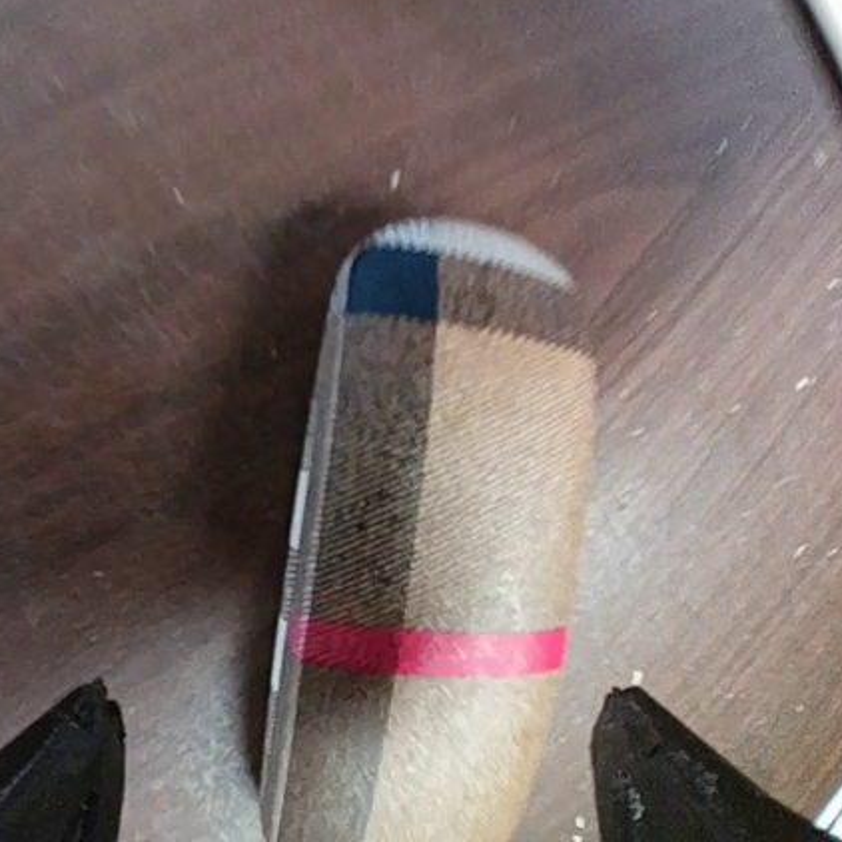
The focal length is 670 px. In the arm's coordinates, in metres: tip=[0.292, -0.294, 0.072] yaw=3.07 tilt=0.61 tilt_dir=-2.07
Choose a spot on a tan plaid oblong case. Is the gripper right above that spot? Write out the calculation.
Tan plaid oblong case: at (447, 447)
Where the gripper would land: (318, 677)
Offset right in the image ~ 0.023 m
Offset up in the image ~ 0.045 m
Image right, in the arm's axes = (cos(yaw), sin(yaw)) = (cos(3.07), sin(3.07)) = (-0.997, 0.072)
Image up, in the arm's axes = (-sin(yaw), cos(yaw)) = (-0.072, -0.997)
Move = offset right * image right + offset up * image up = 0.023 * (-0.997, 0.072) + 0.045 * (-0.072, -0.997) = (-0.026, -0.043) m
Goal = tip + move = (0.292, -0.294) + (-0.026, -0.043) = (0.266, -0.337) m
Distance to move = sqrt((-0.026)**2 + (-0.043)**2) = 0.050 m
Lined up (within 0.02 m)? 0.050 >= 0.02, so no
